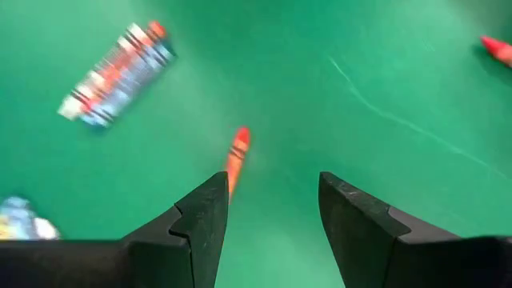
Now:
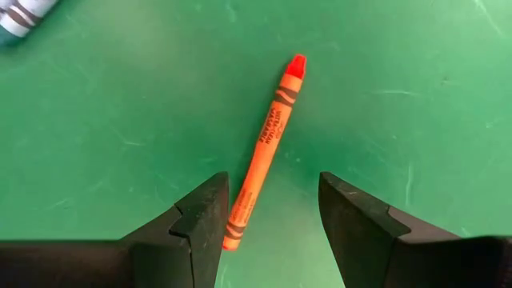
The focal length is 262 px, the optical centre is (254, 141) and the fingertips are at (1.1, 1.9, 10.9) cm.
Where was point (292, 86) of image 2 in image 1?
[239, 146]
